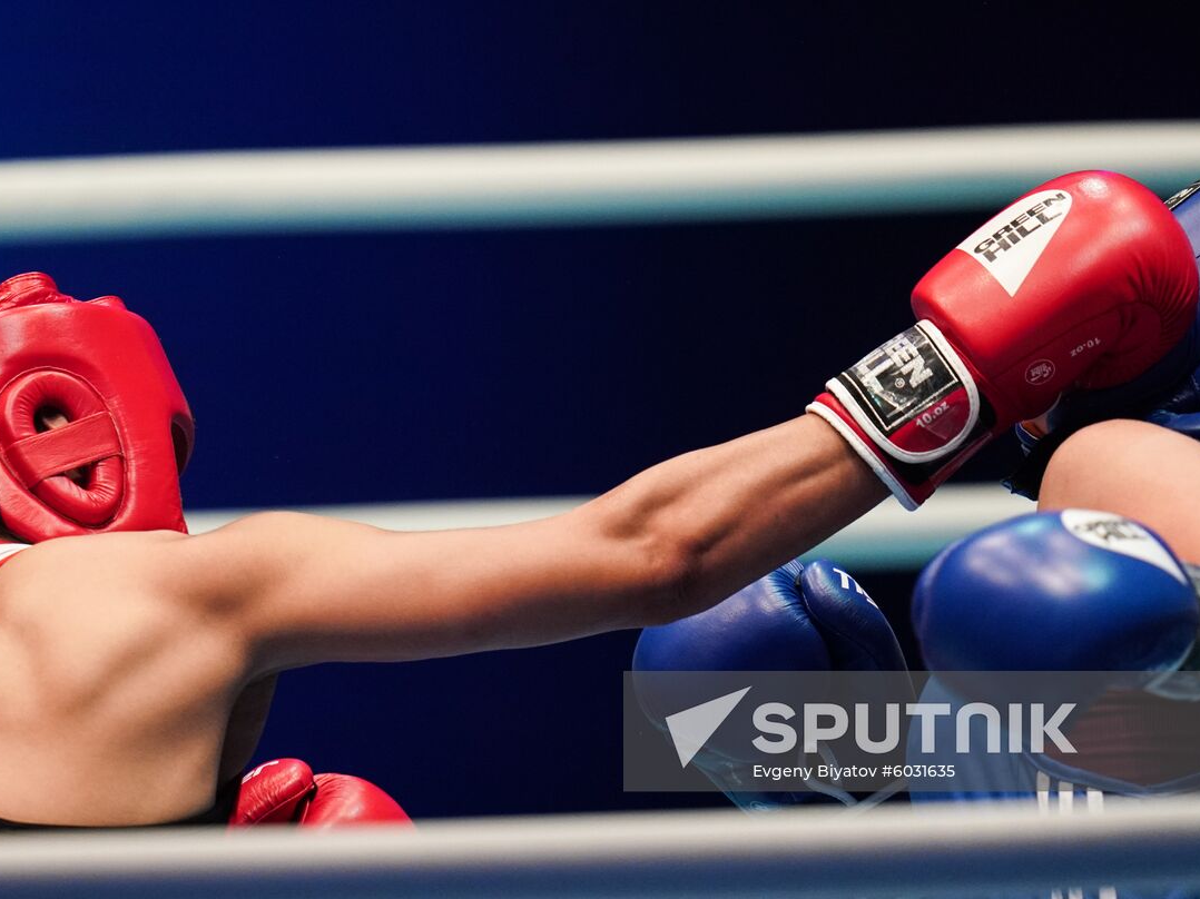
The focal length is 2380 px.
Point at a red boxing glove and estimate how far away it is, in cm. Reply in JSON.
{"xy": [1020, 327], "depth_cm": 167.4}
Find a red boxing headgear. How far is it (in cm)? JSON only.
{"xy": [3, 407], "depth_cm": 183.0}
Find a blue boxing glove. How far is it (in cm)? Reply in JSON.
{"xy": [1079, 603], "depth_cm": 145.7}
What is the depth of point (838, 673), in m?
1.941
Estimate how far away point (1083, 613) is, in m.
1.454
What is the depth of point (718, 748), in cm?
195.5
